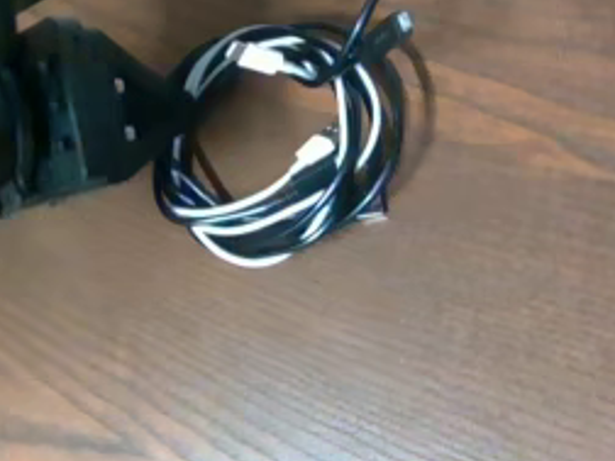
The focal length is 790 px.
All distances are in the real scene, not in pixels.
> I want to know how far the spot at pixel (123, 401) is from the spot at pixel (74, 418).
Approximately 2.9 centimeters.
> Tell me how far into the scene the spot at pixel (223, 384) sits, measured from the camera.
Its depth is about 36.4 centimeters.
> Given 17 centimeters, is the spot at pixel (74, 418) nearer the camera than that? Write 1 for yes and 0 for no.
0
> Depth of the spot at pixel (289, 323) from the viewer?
Roughly 35.9 centimeters.
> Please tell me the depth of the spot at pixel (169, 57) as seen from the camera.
Close to 41.5 centimeters.
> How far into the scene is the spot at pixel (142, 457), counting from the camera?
The camera is 37.0 centimeters from the spot at pixel (142, 457).
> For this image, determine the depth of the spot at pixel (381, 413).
It's 33.7 centimeters away.
